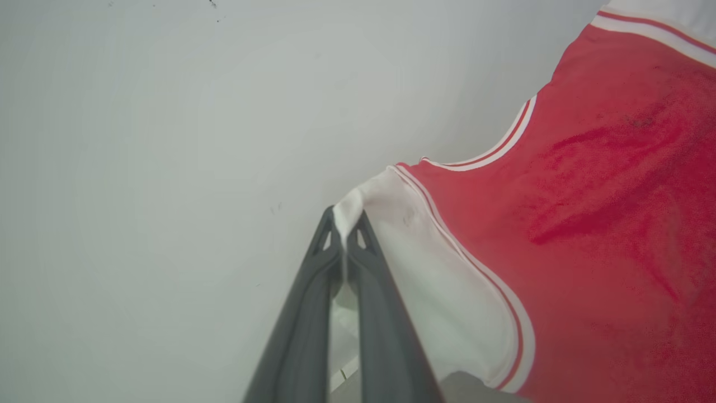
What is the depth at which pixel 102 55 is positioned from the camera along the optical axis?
280 mm

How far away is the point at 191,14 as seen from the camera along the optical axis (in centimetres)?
29.3

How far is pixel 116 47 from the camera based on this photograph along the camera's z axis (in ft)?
0.923

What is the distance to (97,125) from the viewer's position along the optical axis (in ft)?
0.976

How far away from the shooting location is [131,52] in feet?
0.942

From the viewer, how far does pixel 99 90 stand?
0.946 ft

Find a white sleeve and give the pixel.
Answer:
[425, 280]
